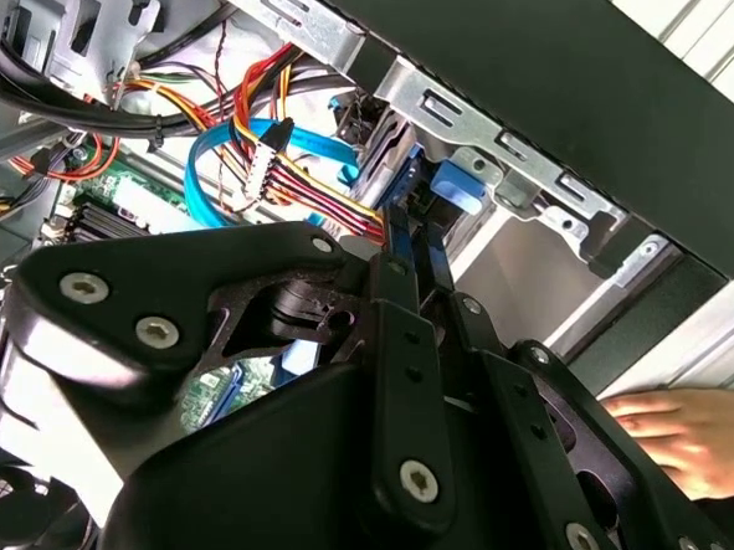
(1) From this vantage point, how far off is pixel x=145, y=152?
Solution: approximately 303 millimetres
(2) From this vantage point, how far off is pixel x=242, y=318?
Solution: approximately 107 millimetres
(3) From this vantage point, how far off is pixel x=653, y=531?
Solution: approximately 82 millimetres
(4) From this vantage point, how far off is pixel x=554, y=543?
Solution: approximately 64 millimetres
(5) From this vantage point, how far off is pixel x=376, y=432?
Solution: approximately 69 millimetres
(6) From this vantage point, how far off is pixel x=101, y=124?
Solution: approximately 228 millimetres
